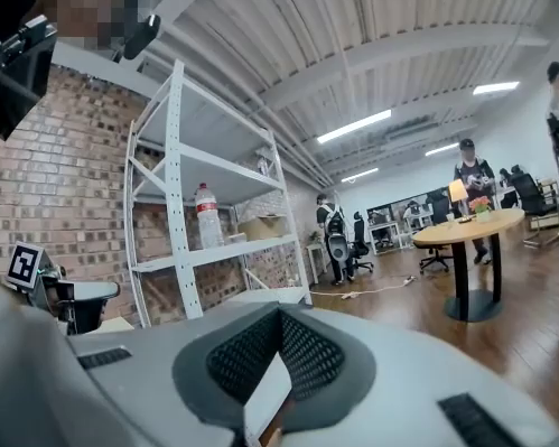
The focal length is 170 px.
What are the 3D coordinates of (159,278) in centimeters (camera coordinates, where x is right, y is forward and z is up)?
(-76.5, 93.6, -35.7)

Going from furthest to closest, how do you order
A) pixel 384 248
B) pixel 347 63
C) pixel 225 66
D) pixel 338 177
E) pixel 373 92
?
1. pixel 338 177
2. pixel 384 248
3. pixel 373 92
4. pixel 347 63
5. pixel 225 66

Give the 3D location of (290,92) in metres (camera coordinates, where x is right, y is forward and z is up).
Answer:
(0.138, 1.777, 1.622)

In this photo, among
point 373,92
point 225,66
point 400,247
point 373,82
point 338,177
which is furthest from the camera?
point 338,177

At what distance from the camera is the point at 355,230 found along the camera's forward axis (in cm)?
323.4

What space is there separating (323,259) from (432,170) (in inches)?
168.32

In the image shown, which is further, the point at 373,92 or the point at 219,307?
the point at 373,92

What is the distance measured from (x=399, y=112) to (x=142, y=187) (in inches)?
156.79

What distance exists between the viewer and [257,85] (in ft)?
5.993

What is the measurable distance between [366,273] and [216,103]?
3.238 metres

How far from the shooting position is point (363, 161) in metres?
4.205

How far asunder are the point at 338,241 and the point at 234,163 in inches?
78.33

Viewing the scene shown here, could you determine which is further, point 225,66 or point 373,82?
point 373,82

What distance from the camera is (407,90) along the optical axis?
2.012m

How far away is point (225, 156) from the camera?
1.486 m

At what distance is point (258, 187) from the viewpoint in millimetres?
1237

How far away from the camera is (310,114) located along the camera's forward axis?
257.8 centimetres

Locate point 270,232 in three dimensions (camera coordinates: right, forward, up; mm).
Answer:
(-54, 1029, -55)

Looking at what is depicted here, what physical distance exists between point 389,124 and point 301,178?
229.7 cm

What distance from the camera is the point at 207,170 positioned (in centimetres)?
79.9

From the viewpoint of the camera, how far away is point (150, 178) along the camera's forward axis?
607 millimetres

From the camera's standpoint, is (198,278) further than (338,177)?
No

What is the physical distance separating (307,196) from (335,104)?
2.288 m
